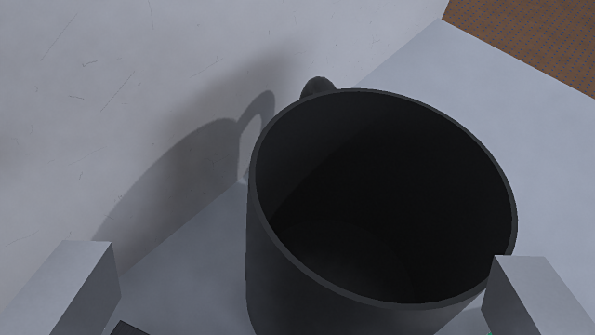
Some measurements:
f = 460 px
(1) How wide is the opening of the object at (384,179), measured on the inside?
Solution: 8.7 centimeters.
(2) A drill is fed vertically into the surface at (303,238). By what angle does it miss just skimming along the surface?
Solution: 90 deg.
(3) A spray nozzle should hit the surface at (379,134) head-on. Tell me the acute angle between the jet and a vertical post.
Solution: 89 deg.
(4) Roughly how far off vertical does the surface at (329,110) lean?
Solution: 0 deg.
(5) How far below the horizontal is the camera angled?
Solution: 50 deg.
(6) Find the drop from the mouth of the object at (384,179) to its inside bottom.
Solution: 8.8 centimeters.
